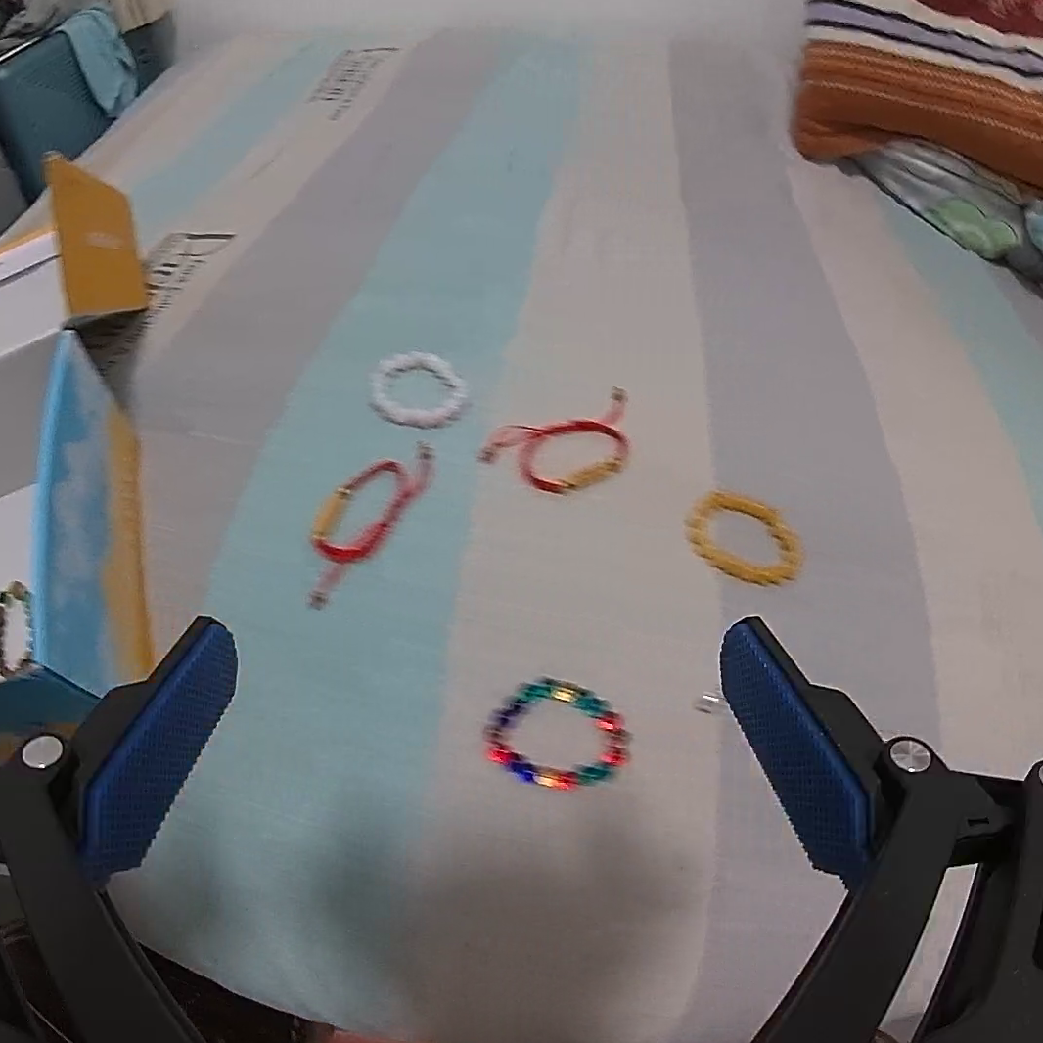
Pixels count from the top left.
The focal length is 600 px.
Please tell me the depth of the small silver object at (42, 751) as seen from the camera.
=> About 6.1 centimetres.
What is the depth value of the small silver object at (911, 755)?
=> About 6.4 centimetres.
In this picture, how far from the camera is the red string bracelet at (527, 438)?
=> About 39.0 centimetres.
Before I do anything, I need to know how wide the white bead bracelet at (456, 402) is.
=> About 6.7 centimetres.
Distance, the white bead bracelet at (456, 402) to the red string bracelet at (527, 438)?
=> About 5.6 centimetres.
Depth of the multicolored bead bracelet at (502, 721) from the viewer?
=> About 28.5 centimetres.
